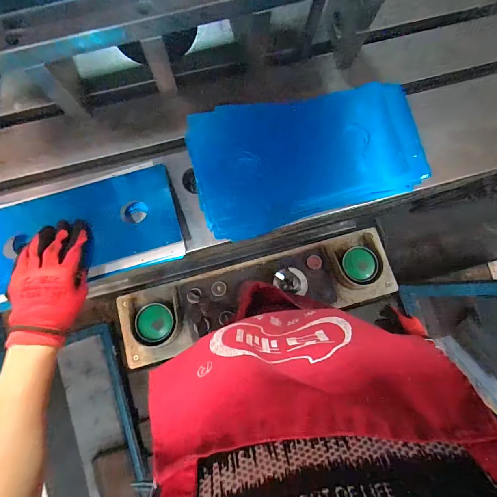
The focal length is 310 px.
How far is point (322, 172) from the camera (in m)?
0.453
